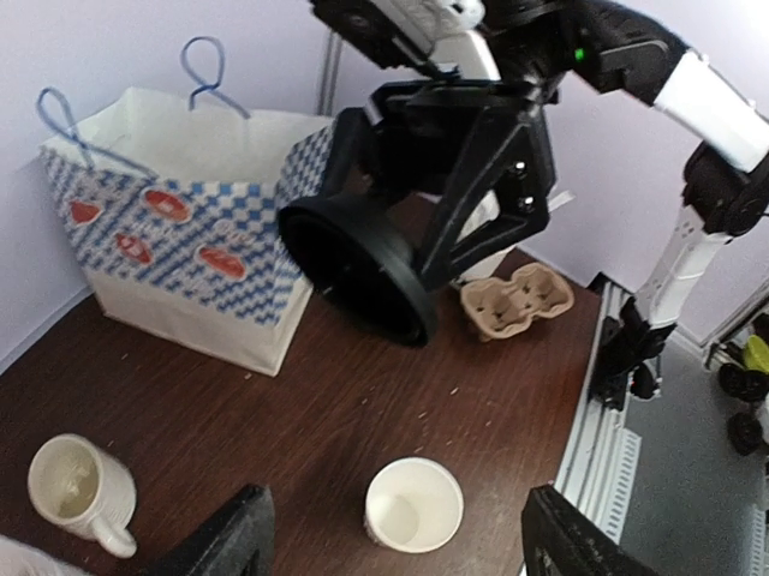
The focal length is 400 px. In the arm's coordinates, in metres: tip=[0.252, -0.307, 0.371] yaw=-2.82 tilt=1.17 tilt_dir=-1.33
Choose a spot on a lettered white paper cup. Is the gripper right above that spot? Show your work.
Lettered white paper cup: at (415, 503)
Spot straight below the gripper: (331, 574)
Error right in the picture ≈ 0.087 m
Error up in the picture ≈ 0.085 m
Picture right, in the arm's axes = (cos(yaw), sin(yaw)) = (cos(-2.82), sin(-2.82)) = (-0.949, -0.316)
Picture up, in the arm's axes = (-sin(yaw), cos(yaw)) = (0.316, -0.949)
Move = error right · picture right + error up · picture up = 0.087 · (-0.949, -0.316) + 0.085 · (0.316, -0.949) = (-0.056, -0.108) m
Target = tip + move = (0.252, -0.307) + (-0.056, -0.108) = (0.196, -0.415) m
Distance to move = √((-0.056)² + (-0.108)²) = 0.122 m
Lined up (within 0.02 m)? 0.122 ≥ 0.02, so no
